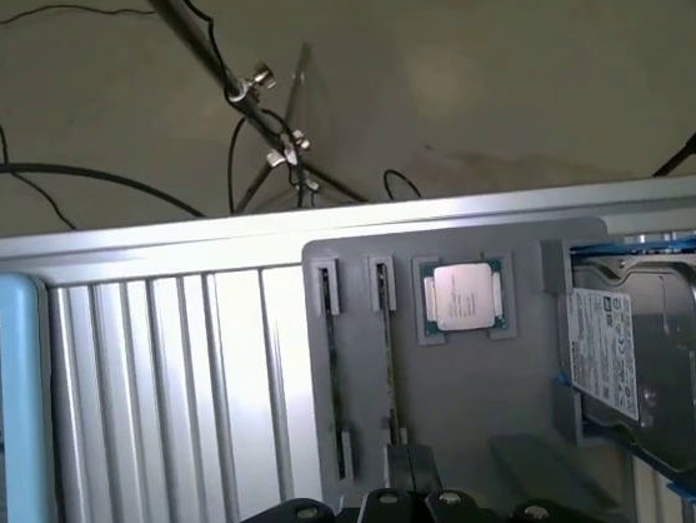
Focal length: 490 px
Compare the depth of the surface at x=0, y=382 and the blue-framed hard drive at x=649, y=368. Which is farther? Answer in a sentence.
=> Between the surface at x=0, y=382 and the blue-framed hard drive at x=649, y=368, the one lying at greater depth is the surface at x=0, y=382.
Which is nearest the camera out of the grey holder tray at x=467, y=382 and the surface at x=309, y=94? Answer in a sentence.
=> In this photo, of the grey holder tray at x=467, y=382 and the surface at x=309, y=94, the one closer to the camera is the grey holder tray at x=467, y=382.
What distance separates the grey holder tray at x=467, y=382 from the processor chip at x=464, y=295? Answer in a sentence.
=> The processor chip at x=464, y=295 lies at a distance from the grey holder tray at x=467, y=382 of about 61 mm.
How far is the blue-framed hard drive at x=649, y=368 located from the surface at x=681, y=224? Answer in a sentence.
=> The 3D distance between the blue-framed hard drive at x=649, y=368 and the surface at x=681, y=224 comes to 167 mm.
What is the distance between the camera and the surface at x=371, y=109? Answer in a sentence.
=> The distance from the camera to the surface at x=371, y=109 is 1213 mm.
